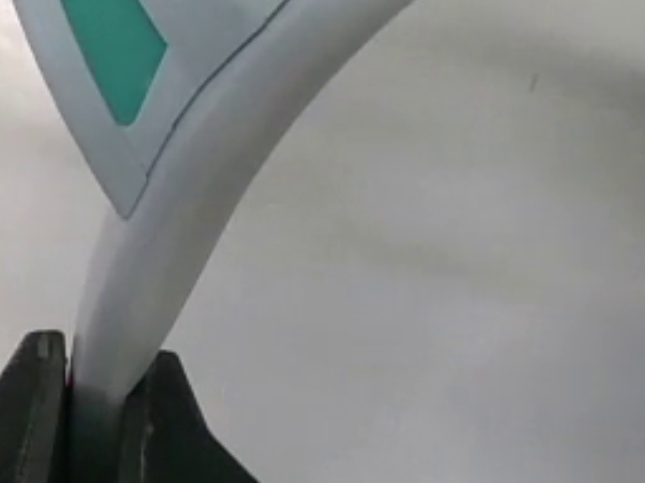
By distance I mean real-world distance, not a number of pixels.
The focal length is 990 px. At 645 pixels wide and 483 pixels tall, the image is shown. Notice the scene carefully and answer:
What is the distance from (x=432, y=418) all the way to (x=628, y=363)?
0.238ft

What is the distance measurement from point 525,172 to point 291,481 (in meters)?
0.135

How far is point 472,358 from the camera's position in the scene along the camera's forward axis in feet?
1.185

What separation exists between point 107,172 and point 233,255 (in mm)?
220

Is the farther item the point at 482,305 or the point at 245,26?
the point at 482,305

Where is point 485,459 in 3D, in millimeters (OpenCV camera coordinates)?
(56, 78, 367)

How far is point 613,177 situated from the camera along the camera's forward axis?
0.362m

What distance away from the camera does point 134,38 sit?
0.375 ft

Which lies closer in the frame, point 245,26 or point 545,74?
point 245,26

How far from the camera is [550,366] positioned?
367mm

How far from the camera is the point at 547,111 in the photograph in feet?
1.163

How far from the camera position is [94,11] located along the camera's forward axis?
0.370ft

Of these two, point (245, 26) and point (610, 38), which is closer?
point (245, 26)

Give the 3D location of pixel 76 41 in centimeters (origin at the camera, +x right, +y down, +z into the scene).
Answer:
(-2.9, -2.4, 11.4)

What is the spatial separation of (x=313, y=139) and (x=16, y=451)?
0.254 m

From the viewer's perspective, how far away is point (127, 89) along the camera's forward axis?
4.57 inches

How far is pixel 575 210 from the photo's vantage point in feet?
1.185

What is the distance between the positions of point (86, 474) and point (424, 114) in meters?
0.251

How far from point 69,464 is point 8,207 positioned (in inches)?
9.10

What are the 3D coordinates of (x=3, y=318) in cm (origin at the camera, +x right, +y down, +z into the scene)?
(-10.9, 2.6, 32.6)

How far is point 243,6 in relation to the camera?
114mm
